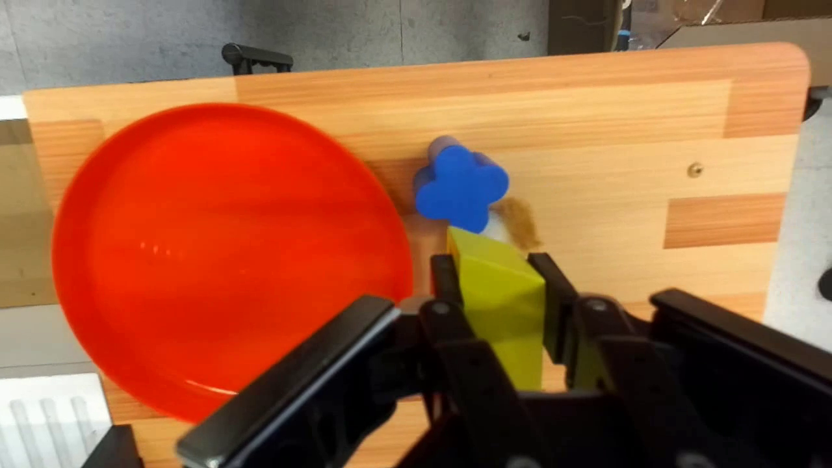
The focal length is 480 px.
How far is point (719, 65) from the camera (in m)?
0.248
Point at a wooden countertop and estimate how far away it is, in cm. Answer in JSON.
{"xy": [617, 129], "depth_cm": 25.6}
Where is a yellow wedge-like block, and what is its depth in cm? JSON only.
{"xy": [502, 311], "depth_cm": 14.9}
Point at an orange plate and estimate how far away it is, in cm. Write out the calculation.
Position in the image: (221, 259)
Edges: (72, 329), (355, 158)
Apparent span = sqrt((355 - 72)^2 + (329 - 158)^2) = 331 px
Actual span: about 17.9 cm
Distance from the camera = focal length * actual span / apparent span = 480 * 17.9 / 331 = 26.0 cm
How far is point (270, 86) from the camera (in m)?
0.242
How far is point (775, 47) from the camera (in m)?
0.246
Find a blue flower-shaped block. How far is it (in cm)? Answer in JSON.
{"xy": [461, 186], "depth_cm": 21.7}
